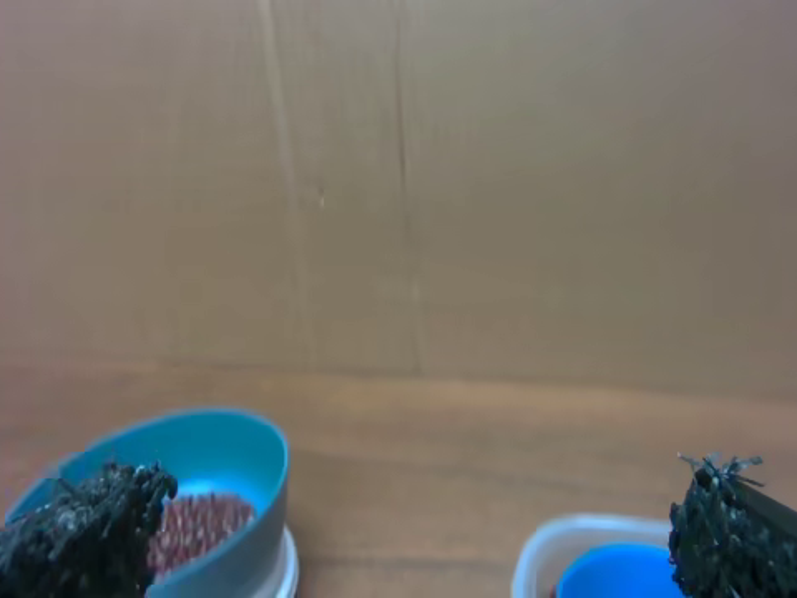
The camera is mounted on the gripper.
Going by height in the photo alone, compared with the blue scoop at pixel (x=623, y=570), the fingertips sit higher.
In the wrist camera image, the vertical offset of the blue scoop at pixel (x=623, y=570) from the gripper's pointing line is 7.6in down.
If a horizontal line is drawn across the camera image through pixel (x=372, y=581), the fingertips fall above it.
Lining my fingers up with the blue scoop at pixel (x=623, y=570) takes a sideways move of 4.3in right.
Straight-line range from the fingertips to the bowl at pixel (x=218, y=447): 14.2in.
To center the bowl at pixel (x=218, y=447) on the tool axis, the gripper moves 6.3in left and 8.0in down.
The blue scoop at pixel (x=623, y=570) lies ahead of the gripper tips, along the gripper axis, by 5.4in.
